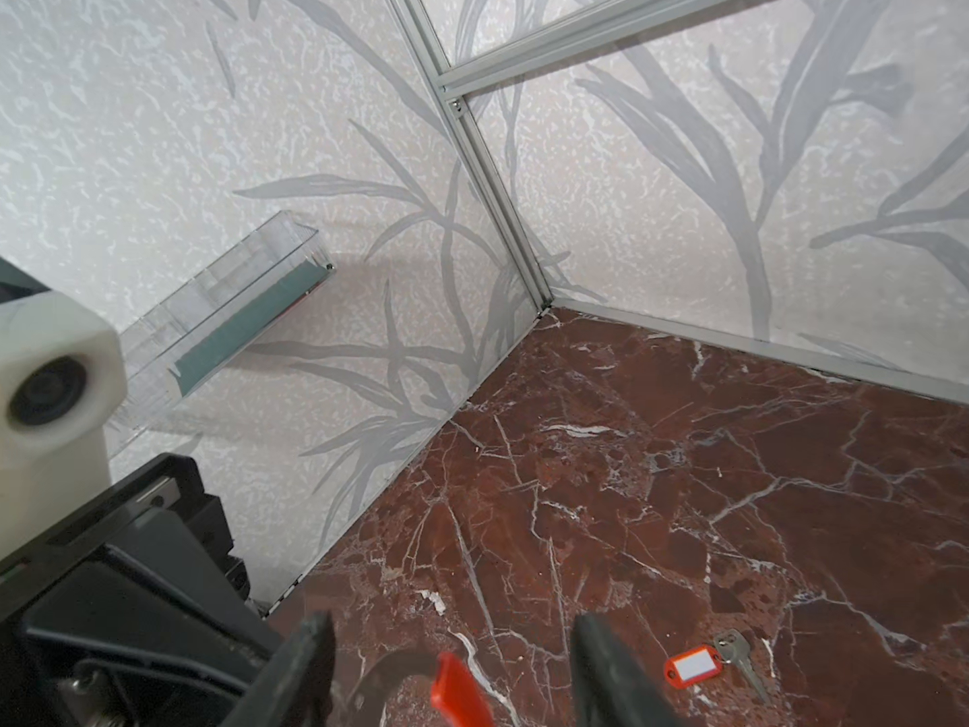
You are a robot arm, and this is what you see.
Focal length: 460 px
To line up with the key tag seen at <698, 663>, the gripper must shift right.
